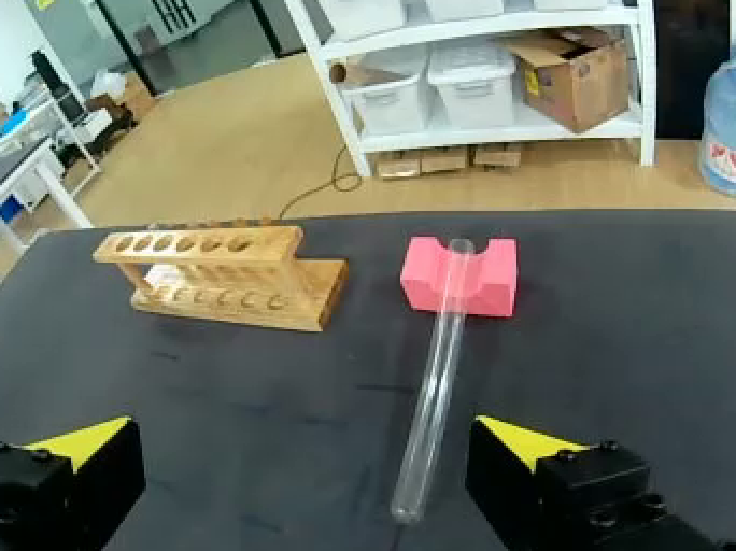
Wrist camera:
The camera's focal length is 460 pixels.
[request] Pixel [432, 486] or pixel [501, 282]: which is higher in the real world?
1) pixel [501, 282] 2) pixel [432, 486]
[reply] 1
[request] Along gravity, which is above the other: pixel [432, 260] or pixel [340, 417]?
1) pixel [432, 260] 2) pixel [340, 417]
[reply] 1
